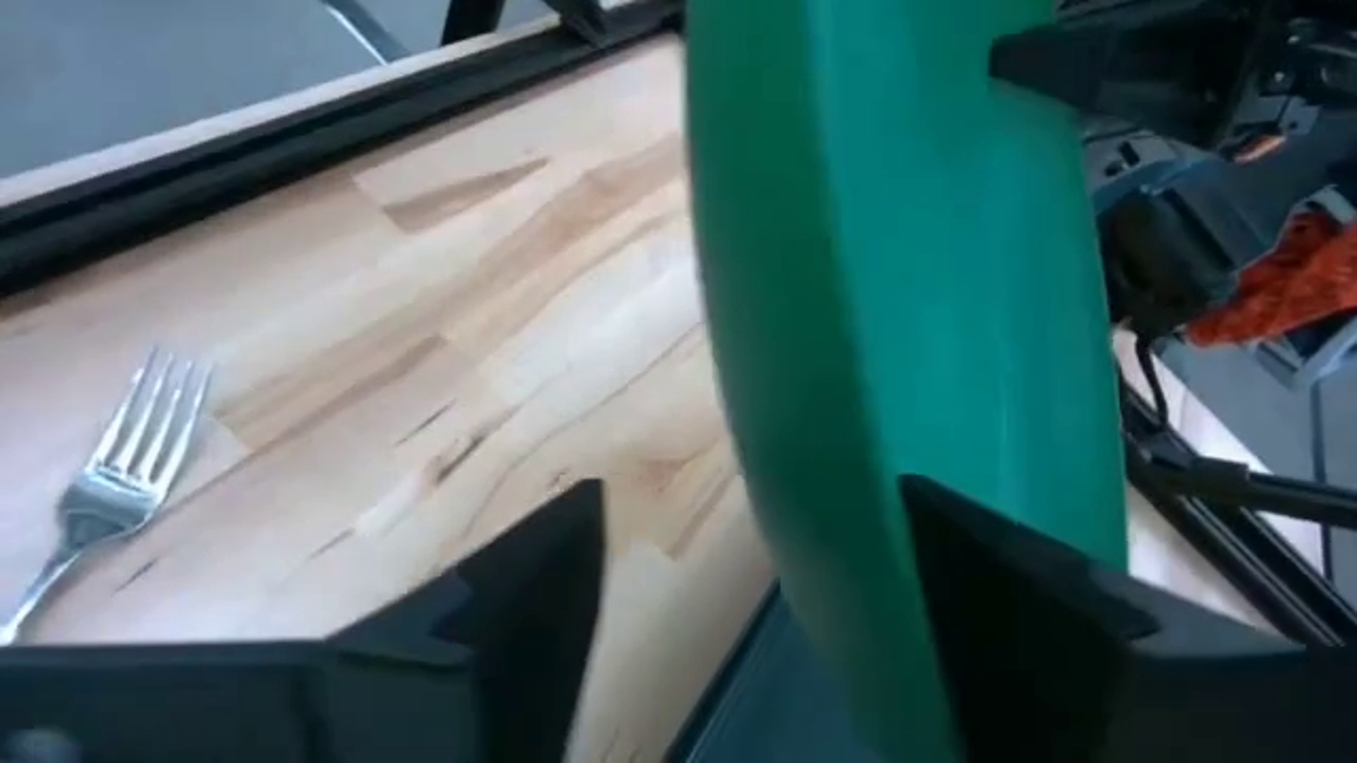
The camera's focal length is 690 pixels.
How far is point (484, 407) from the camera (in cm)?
30.5
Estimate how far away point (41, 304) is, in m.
0.242
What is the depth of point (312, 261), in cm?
29.9
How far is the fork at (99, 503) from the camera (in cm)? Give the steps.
Physical size ≈ 2.5 cm
Opposite edges: (70, 486), (140, 526)
Size in the image = √((140 - 70)² + (526 - 486)²) = 81 px
Depth = focal length · physical size / size in the image = 690 · 2.5 / 81 = 21.3 cm
